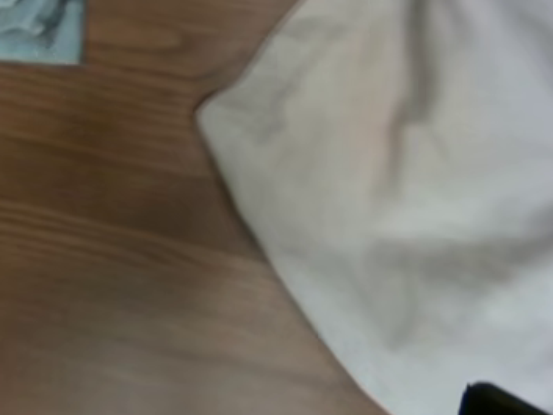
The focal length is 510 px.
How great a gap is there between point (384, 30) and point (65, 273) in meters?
0.25

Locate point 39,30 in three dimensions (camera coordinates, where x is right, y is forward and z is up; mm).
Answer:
(-123, 254, 92)

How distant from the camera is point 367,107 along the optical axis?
0.32 meters

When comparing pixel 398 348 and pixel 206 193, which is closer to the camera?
pixel 206 193

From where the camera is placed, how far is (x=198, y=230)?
0.32 metres

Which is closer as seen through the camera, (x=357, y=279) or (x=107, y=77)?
(x=107, y=77)

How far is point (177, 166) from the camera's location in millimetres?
311

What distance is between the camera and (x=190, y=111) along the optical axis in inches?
12.07

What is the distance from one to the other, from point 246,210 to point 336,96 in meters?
0.09

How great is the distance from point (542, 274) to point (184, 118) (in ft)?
0.82

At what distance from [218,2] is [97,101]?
0.09 meters

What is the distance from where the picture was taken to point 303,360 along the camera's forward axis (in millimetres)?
339

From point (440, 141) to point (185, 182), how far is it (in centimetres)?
15.9

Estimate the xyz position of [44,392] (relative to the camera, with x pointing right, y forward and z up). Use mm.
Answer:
(-157, 325, -125)

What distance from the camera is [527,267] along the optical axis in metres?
0.34

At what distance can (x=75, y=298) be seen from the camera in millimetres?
317

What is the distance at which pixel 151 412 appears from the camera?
0.34 metres

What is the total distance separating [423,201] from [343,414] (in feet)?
0.50

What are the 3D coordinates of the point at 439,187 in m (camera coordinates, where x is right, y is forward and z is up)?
(0.100, 0.330, 0.012)

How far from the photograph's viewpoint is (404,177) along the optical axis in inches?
12.86
